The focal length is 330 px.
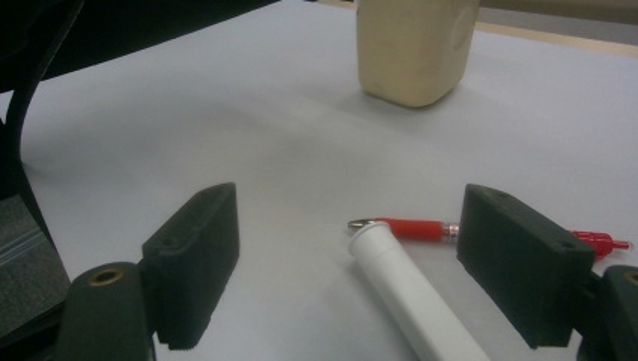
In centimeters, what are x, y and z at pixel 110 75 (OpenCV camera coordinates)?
(-27.2, -13.7, 42.5)

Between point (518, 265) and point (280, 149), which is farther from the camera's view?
point (280, 149)

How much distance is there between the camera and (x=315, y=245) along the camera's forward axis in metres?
0.199

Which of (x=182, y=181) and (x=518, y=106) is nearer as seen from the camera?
(x=182, y=181)

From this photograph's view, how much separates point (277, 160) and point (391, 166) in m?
0.091

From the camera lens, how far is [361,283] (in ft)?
0.585

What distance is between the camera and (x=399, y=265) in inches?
6.20

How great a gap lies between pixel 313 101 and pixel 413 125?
0.339 ft

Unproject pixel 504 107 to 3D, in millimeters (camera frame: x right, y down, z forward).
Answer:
(167, -66, 293)

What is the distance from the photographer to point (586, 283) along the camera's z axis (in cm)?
6.7

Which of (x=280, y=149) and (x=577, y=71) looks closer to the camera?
(x=280, y=149)

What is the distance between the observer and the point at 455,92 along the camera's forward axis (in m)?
0.320

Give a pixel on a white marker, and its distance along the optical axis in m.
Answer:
[410,297], 0.150 m

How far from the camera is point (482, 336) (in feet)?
0.498

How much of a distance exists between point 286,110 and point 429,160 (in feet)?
0.482

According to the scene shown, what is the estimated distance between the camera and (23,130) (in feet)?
1.114

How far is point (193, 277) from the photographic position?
6.7 centimetres

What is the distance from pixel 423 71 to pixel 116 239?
26.4cm
